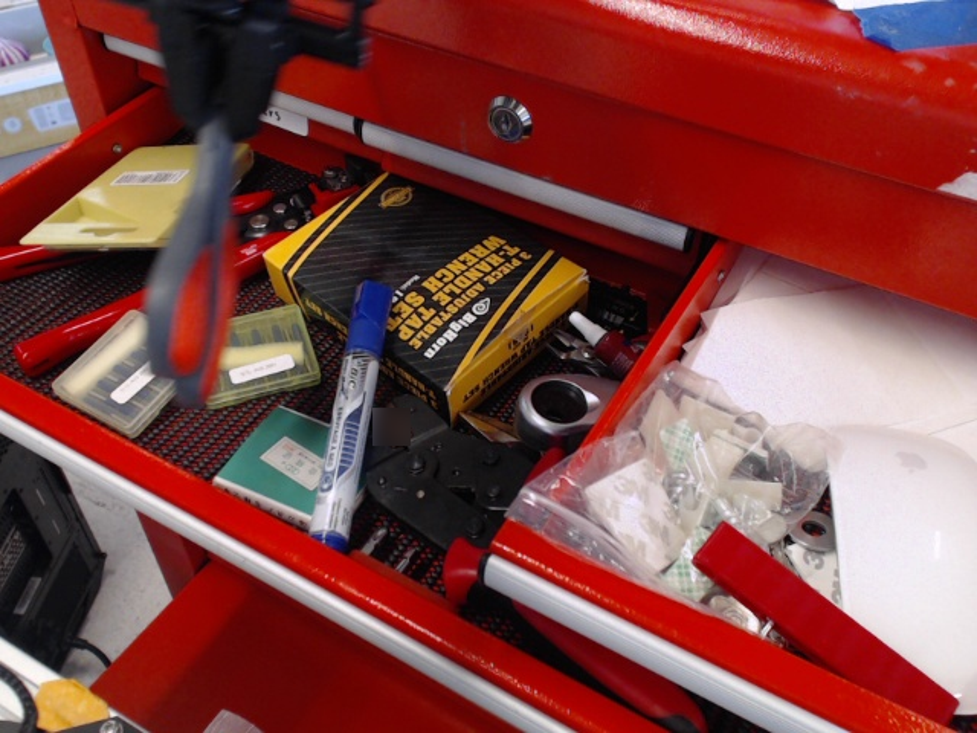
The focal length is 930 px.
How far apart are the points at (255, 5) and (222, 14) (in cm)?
1.2
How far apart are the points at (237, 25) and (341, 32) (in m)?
0.036
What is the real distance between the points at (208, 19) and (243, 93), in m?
0.027
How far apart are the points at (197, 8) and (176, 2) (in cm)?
1.1
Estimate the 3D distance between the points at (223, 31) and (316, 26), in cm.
3.3
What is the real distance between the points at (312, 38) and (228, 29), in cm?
3.0
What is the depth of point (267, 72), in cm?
32.7
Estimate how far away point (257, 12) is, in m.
0.324
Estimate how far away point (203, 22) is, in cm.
32.6
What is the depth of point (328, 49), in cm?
32.9
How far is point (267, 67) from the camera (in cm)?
32.6
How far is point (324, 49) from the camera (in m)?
0.329
